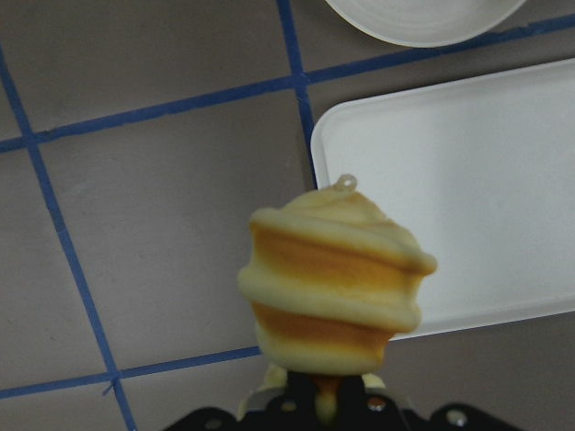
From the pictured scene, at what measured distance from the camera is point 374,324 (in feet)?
0.43

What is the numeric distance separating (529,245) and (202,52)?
1.088ft

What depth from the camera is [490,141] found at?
0.36m

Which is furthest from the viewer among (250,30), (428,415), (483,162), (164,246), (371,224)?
(428,415)

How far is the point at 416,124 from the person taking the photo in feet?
1.18

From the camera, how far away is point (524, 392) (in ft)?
1.40

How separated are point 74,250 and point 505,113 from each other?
40.0 centimetres

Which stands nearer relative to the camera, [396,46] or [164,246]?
[396,46]

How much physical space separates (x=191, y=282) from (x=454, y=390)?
0.28 metres

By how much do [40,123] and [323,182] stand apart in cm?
24.8

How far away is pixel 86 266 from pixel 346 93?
0.28 meters

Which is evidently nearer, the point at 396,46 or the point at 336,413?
the point at 336,413

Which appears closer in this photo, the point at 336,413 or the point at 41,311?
the point at 336,413

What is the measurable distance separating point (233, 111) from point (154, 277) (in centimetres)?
17.1

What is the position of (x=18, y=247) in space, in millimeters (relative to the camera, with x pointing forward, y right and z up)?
(396, -249, -30)

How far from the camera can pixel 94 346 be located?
0.42 m

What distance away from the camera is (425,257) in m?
0.14

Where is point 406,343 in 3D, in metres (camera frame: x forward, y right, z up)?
(0.415, 0.115, -0.124)

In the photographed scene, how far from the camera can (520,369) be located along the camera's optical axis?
420 millimetres

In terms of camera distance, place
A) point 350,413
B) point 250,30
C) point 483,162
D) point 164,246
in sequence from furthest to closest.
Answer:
point 164,246 > point 483,162 > point 250,30 > point 350,413

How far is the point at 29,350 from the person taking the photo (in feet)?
1.39

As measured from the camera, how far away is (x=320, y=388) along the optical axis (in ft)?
0.41

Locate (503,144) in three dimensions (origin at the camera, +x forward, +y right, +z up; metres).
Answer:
(0.364, 0.184, 0.060)
